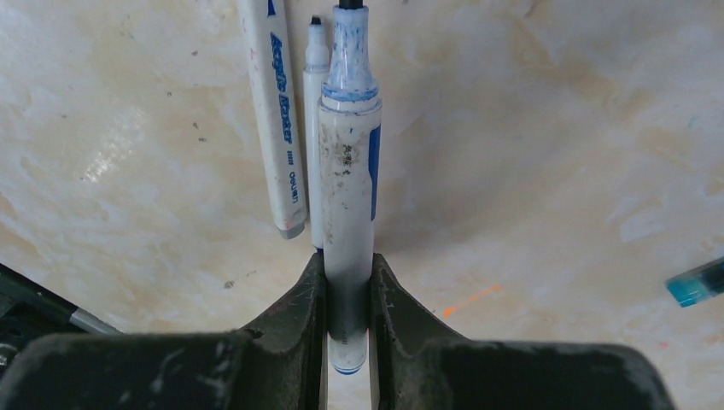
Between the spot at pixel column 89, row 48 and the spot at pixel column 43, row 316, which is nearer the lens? The spot at pixel column 89, row 48
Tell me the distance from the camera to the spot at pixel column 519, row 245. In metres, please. 0.148 m
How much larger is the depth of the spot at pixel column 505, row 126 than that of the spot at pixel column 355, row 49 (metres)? 0.045 m
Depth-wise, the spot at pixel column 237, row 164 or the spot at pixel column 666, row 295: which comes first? The spot at pixel column 237, row 164
